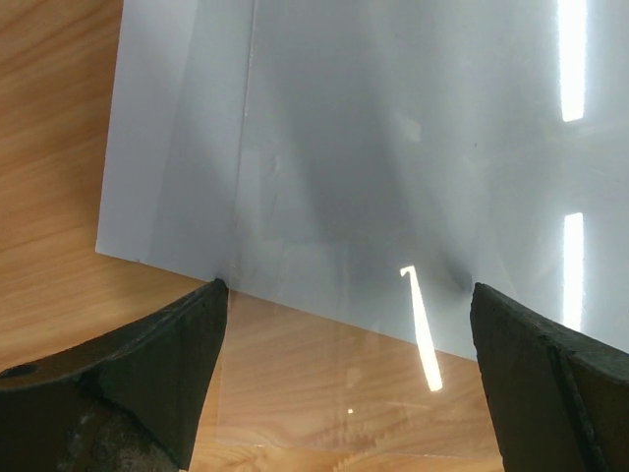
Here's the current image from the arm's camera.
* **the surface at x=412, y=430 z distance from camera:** 190 mm
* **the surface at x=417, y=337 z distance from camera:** 166 mm
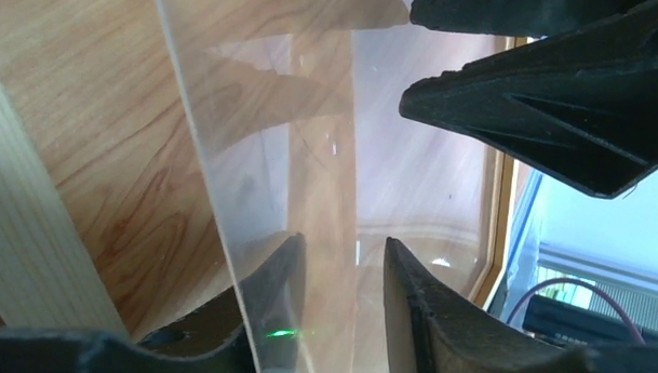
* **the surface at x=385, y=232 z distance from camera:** 229 mm
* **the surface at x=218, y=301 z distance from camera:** 92 mm
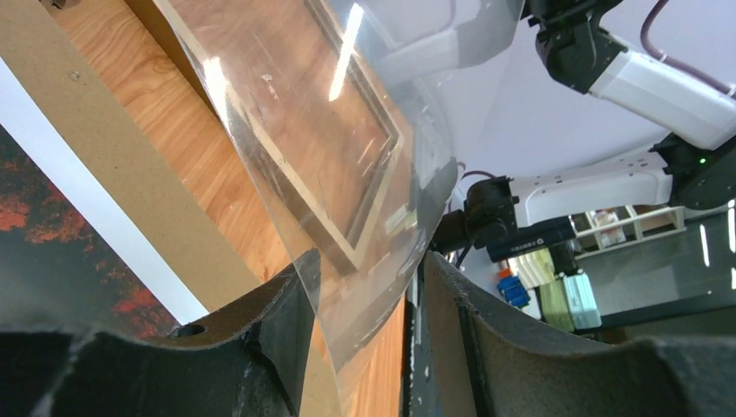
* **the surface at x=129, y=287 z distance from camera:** 177 mm
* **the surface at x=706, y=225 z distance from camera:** 3694 mm
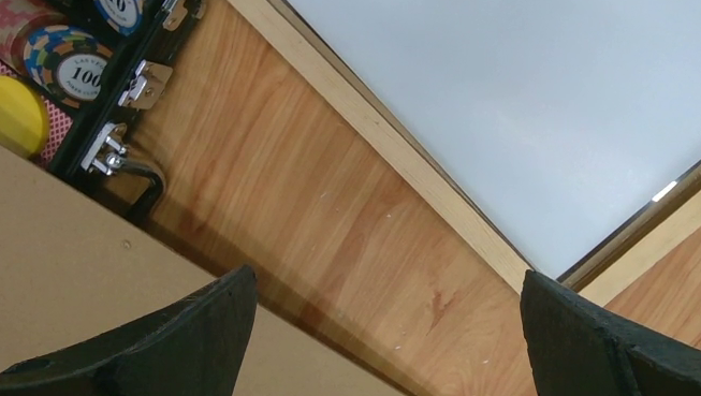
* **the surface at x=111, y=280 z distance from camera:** 270 mm
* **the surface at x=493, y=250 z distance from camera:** 242 mm
